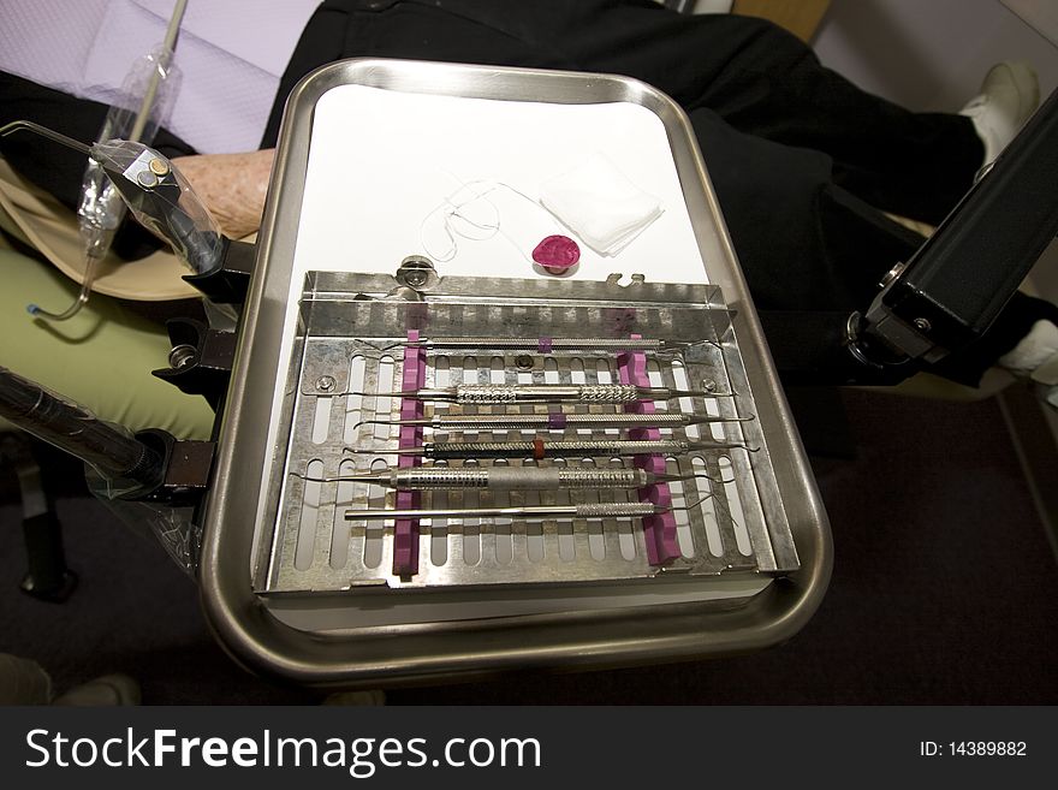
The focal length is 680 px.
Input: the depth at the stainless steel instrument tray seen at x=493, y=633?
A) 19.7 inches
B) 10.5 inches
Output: B)
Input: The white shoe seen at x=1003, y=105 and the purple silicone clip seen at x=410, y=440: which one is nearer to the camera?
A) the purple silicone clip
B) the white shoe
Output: A)
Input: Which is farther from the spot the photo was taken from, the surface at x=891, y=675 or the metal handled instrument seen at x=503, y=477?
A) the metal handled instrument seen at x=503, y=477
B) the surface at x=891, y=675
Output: B)
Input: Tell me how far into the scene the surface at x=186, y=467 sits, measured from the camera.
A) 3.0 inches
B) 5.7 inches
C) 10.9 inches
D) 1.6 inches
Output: C)
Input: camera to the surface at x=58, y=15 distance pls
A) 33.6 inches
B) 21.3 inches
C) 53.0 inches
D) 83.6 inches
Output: B)
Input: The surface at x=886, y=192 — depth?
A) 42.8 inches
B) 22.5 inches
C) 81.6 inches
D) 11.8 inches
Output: B)
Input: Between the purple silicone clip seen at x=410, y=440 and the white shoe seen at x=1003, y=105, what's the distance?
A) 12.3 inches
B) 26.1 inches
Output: B)
